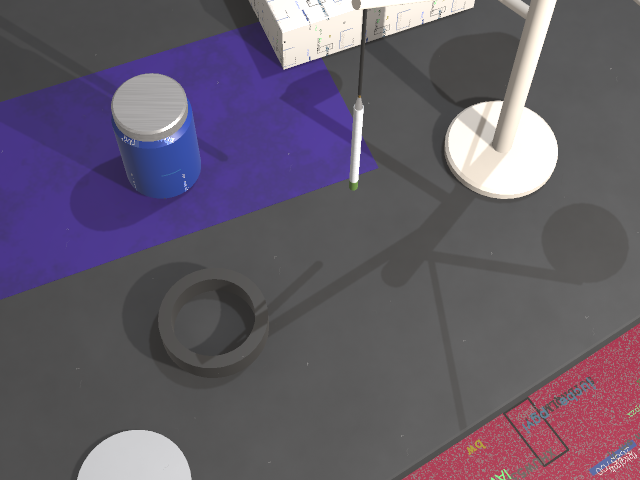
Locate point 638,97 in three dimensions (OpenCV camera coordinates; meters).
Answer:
(0.334, -0.150, 1.074)

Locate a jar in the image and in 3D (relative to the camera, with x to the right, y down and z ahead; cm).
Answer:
[156,135], at (-14.6, -9.4, 91.5)

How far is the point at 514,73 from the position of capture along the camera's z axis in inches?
36.18

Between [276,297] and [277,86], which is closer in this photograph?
[276,297]

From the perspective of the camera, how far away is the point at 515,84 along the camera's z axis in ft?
3.044

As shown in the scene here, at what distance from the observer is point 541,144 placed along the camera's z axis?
1.028 m

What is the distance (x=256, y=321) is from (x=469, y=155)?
0.913ft

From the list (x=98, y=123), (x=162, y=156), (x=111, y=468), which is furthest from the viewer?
(x=98, y=123)

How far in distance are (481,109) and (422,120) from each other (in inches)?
2.41

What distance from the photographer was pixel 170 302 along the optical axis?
3.051 feet

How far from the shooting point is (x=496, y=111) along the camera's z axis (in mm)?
1047

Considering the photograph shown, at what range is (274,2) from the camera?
1.053 m

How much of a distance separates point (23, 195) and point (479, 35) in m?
0.510

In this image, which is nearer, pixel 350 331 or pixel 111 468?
pixel 111 468

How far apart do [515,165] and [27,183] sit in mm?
486

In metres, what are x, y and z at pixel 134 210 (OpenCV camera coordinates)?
(-0.182, -0.029, 1.003)

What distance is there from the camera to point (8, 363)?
926 mm

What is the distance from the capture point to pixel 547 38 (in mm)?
1111
